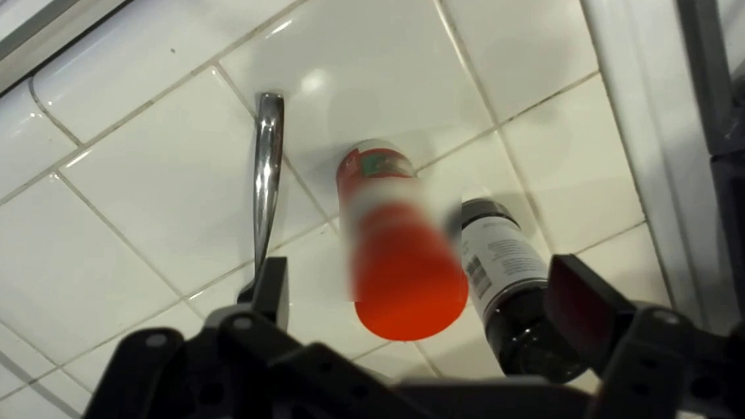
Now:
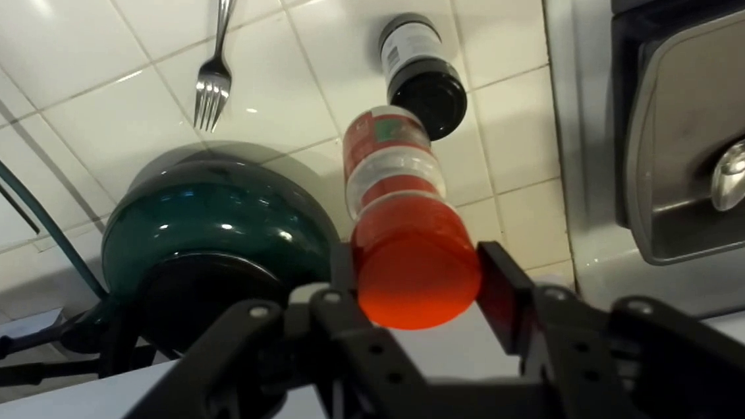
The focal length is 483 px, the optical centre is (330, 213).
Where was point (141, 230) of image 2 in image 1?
out of view
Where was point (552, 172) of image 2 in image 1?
hidden
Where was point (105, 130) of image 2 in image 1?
hidden
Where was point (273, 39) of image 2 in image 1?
[319, 252]
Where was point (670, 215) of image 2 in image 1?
out of view
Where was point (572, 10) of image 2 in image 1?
[663, 164]
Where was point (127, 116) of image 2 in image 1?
hidden
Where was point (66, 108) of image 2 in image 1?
[90, 359]
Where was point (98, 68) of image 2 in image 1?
[123, 315]
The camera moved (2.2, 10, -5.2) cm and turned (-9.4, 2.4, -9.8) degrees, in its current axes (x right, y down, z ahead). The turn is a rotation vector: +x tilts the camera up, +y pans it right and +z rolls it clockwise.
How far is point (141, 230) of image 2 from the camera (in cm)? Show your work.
In image 1: out of view, so can't triangulate
Estimated depth ≈ 38.0 cm
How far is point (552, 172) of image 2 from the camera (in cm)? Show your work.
In image 1: hidden, so can't triangulate
Estimated depth ≈ 43.1 cm
